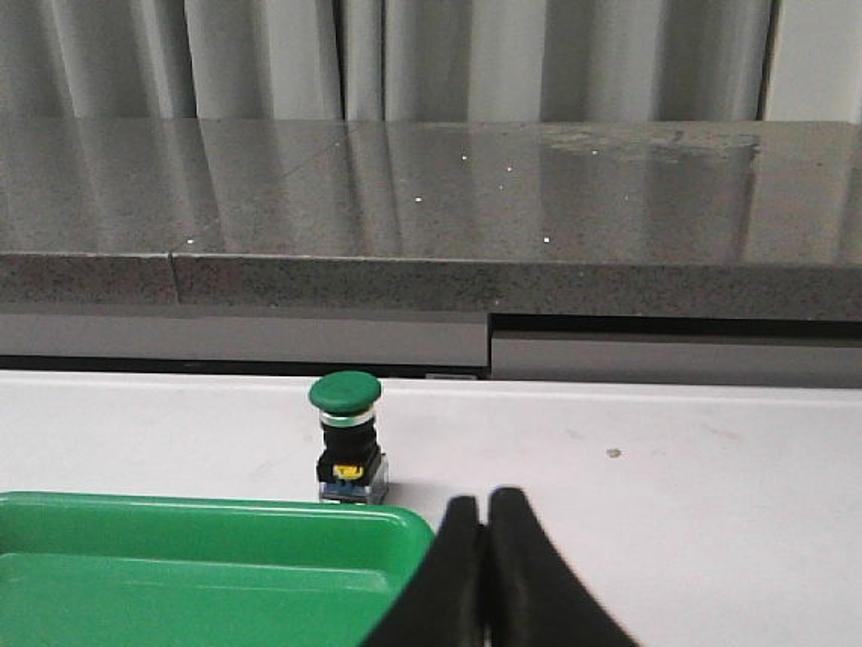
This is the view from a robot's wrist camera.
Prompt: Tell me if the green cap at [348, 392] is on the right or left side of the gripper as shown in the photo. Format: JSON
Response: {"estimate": "left"}

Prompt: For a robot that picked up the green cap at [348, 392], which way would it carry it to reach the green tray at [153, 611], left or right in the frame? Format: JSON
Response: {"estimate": "left"}

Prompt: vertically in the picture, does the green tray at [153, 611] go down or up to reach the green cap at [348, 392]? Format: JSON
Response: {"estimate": "up"}

